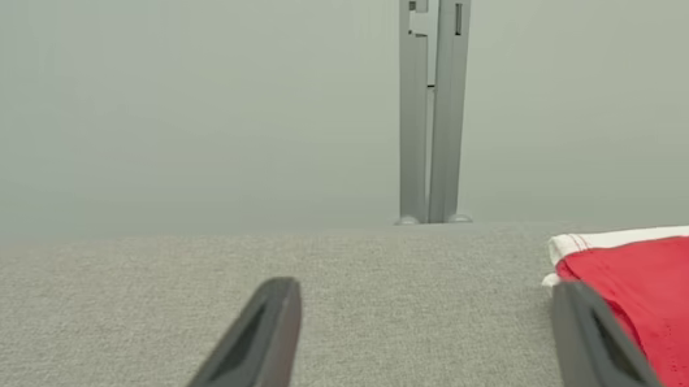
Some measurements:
In this image, the point at [648, 31] is behind the point at [265, 256] by roughly 30.0 cm.
In this image, the point at [176, 195] is behind the point at [225, 243] by roughly 33.2 cm.
The point at [142, 351] has a depth from the camera of 34.5 cm.
